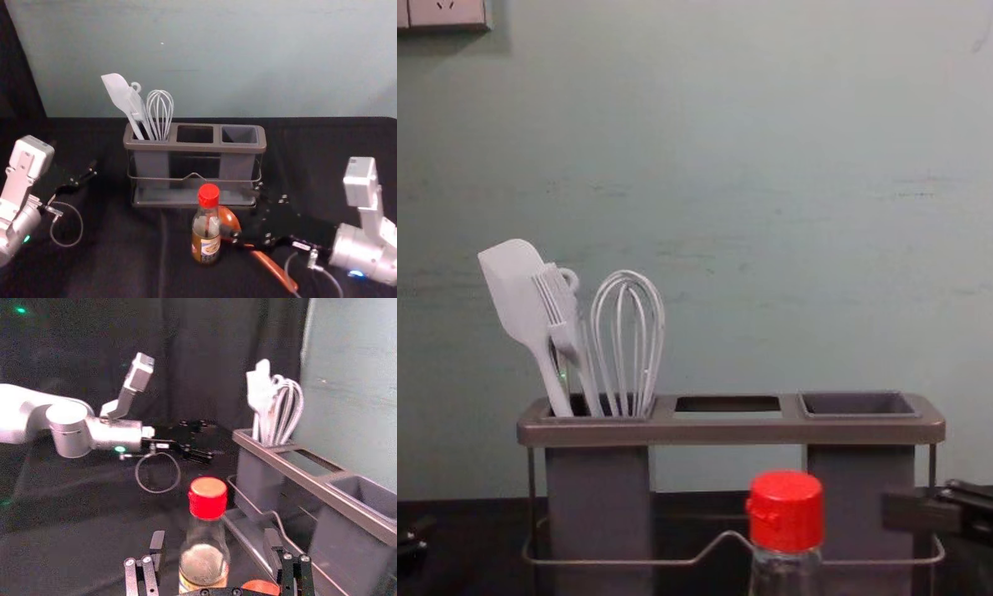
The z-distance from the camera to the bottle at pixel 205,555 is 19.8 cm.
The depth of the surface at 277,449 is 30.1 cm.
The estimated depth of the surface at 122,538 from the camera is 36.7 cm.
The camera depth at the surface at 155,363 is 80.0 cm.
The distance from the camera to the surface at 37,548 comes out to 34.7 cm.
